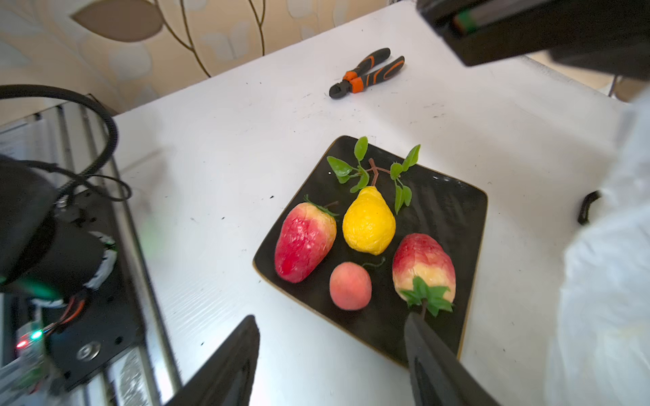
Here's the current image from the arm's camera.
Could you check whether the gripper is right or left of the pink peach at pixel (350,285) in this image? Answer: left
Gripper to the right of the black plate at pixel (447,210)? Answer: nope
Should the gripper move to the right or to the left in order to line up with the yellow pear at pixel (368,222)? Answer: right
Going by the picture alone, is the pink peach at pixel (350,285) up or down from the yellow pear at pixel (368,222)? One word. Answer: down
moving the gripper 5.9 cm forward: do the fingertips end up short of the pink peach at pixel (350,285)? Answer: yep
